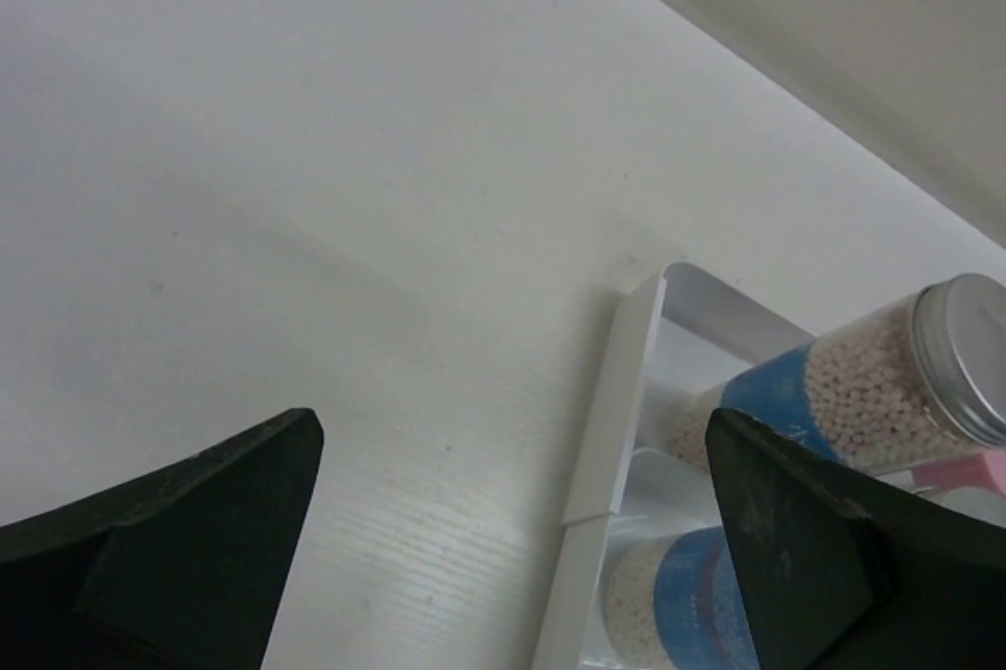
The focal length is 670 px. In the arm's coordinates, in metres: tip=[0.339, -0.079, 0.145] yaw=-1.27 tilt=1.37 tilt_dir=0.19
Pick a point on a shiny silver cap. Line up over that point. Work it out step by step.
Shiny silver cap: at (984, 357)
Where the gripper would land: (365, 529)
Offset right in the image ≈ 0.153 m
Offset up in the image ≈ 0.038 m
Image right, in the arm's axes = (cos(yaw), sin(yaw)) = (cos(-1.27), sin(-1.27)) = (0.296, -0.955)
Image up, in the arm's axes = (-sin(yaw), cos(yaw)) = (0.955, 0.296)
Move = offset right × image right + offset up × image up = 0.153 × (0.296, -0.955) + 0.038 × (0.955, 0.296) = (0.082, -0.135) m
Target = tip + move = (0.339, -0.079) + (0.082, -0.135) = (0.421, -0.214) m
Length of the move = √(0.082² + (-0.135)²) = 0.158 m
Lined up to begin with (within 0.02 m)? 0.158 ≥ 0.02, so no
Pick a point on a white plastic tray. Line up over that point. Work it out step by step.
White plastic tray: at (690, 332)
Where the gripper would land: (365, 529)
Offset right in the image ≈ 0.162 m
Offset up in the image ≈ 0.117 m
Image right, in the arm's axes = (cos(yaw), sin(yaw)) = (cos(-1.27), sin(-1.27)) = (0.296, -0.955)
Image up, in the arm's axes = (-sin(yaw), cos(yaw)) = (0.955, 0.296)
Move = offset right × image right + offset up × image up = 0.162 × (0.296, -0.955) + 0.117 × (0.955, 0.296) = (0.160, -0.120) m
Target = tip + move = (0.339, -0.079) + (0.160, -0.120) = (0.499, -0.199) m
Length of the move = √(0.160² + (-0.120)²) = 0.200 m
Lined up to begin with (within 0.02 m)? 0.200 ≥ 0.02, so no
